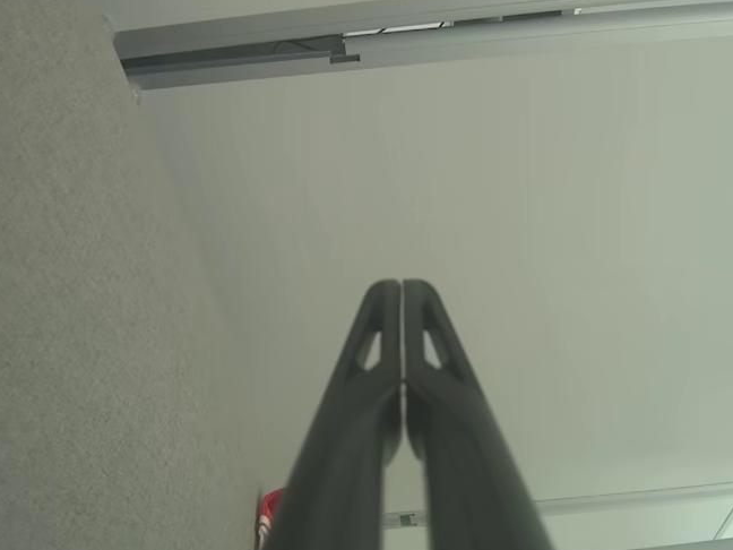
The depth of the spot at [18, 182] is 23.2 cm.
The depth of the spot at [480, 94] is 65.9 cm.
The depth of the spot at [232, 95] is 66.0 cm.
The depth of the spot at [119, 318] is 30.3 cm.
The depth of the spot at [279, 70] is 64.1 cm.
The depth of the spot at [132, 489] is 29.7 cm.
